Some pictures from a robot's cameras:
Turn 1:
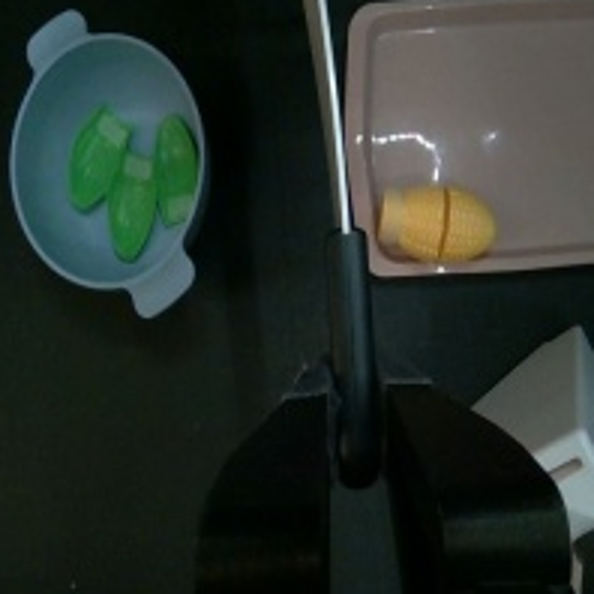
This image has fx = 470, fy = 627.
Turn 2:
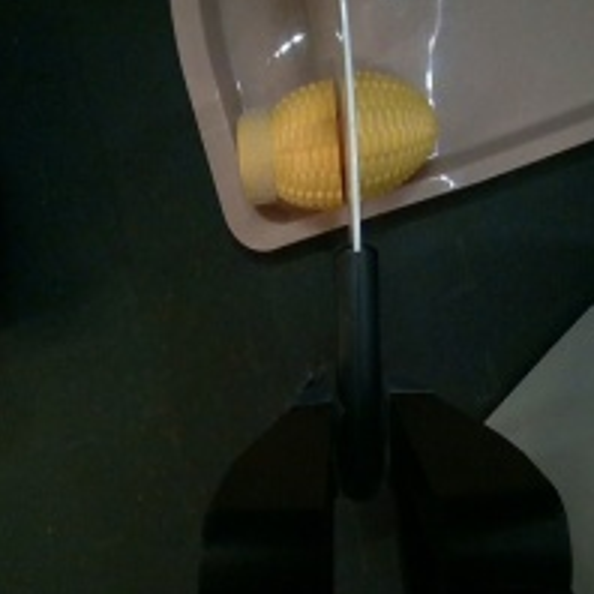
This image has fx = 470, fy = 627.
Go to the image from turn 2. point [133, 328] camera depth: 20.9 cm.
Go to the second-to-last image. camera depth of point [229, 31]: 38.2 cm.
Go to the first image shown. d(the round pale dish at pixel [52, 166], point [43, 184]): 1.3 cm.
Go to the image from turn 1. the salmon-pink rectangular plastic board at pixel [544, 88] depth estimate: 35.3 cm.
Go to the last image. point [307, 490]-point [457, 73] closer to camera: Point [307, 490].
